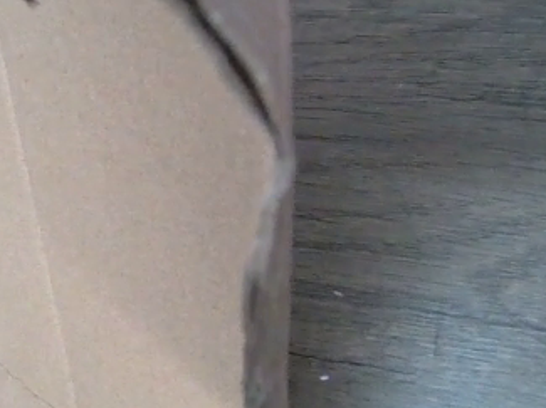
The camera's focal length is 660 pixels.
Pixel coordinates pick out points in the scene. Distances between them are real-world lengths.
The estimated distance from the point at x=293, y=381 to the point at x=105, y=205 is 3 in.
The range from the camera to the point at x=393, y=47 is 8 in.
The scene depth at the point at x=105, y=205 is 7 in.
The real-world distance between the point at x=519, y=68 and the point at x=22, y=195 is approximately 6 in.
Taking depth into account, the point at x=326, y=393 and the point at x=125, y=269 are 3 in apart.
